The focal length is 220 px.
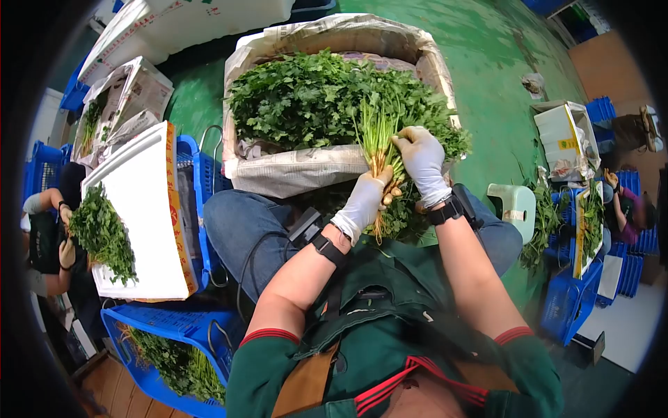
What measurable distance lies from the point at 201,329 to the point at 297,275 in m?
0.399

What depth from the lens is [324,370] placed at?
15.6 centimetres

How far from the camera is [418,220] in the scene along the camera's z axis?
75.3 centimetres

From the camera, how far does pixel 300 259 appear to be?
1.079ft

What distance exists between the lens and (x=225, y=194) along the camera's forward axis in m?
0.324

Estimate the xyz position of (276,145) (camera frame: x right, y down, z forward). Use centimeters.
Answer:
(-17.0, -16.9, 47.3)

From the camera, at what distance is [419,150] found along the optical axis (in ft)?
1.036

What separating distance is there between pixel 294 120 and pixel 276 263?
0.287 m

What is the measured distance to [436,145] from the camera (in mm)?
326

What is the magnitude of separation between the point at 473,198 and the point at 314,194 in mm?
509

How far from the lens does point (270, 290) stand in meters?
0.302

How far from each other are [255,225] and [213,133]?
69.8 centimetres

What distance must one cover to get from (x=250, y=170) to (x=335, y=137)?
0.202m

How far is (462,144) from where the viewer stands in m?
0.437

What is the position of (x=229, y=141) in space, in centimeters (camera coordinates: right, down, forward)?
(-27.1, -17.1, 41.6)

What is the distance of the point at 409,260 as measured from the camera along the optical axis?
503 mm

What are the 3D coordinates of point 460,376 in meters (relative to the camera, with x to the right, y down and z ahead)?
(0.106, 0.151, 0.138)

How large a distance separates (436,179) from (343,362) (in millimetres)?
290
